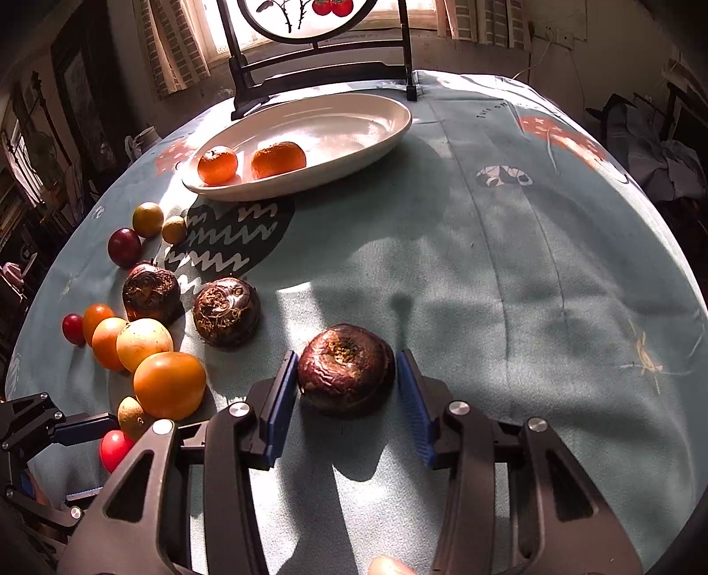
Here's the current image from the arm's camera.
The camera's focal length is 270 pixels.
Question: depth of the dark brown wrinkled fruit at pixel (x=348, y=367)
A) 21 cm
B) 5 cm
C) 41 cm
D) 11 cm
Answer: D

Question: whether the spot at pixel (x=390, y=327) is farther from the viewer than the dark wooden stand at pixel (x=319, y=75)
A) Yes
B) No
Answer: B

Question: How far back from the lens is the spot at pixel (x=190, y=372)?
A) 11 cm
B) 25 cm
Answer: A

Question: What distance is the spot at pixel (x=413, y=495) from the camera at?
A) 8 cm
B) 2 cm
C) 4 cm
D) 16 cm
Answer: A

